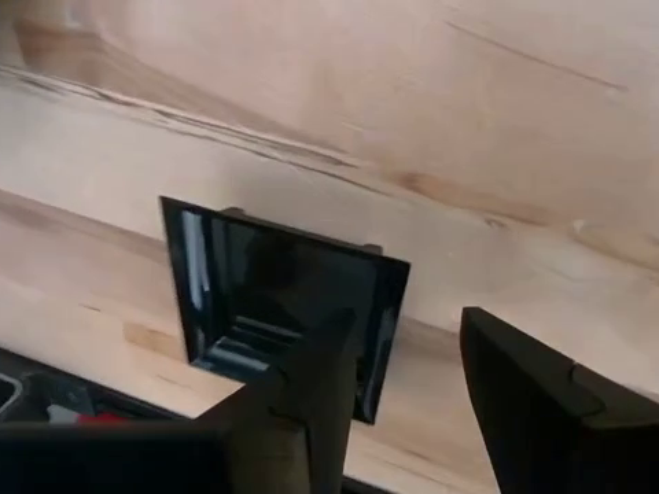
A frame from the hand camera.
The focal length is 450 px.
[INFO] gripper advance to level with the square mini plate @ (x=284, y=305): 20 millimeters
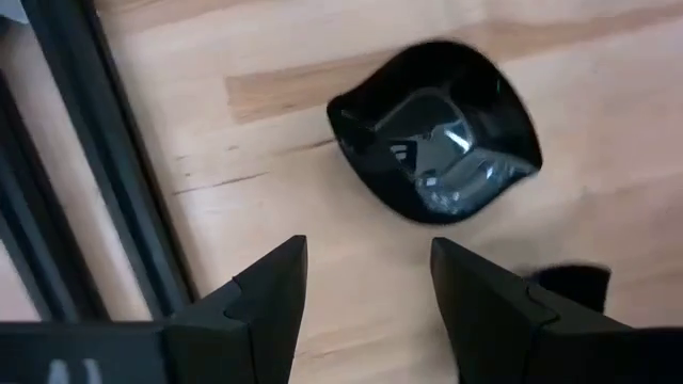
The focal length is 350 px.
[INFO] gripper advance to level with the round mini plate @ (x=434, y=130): 96 millimeters
